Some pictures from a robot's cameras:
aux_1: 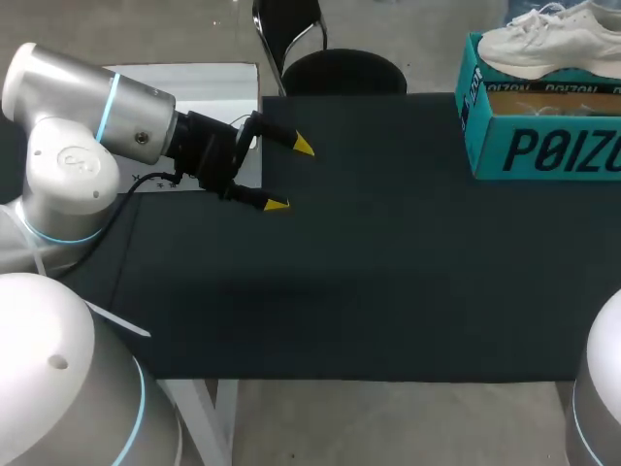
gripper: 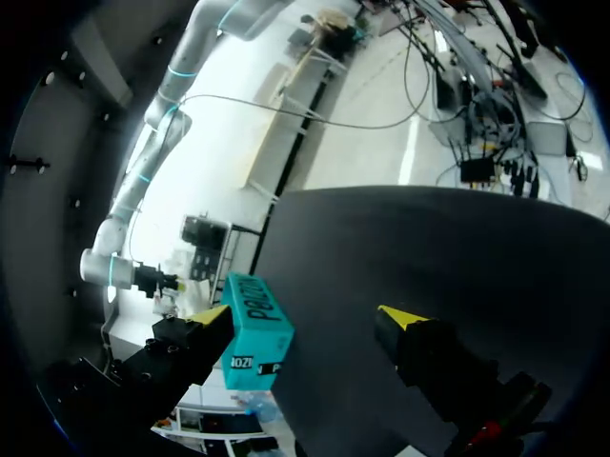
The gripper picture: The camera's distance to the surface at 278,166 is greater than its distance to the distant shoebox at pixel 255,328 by 9 feet.
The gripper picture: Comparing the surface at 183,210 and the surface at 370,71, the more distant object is the surface at 183,210.
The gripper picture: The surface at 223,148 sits 9 feet from the camera.
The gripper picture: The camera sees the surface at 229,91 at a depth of 8 feet.
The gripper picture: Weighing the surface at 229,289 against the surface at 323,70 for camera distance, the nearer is the surface at 229,289.
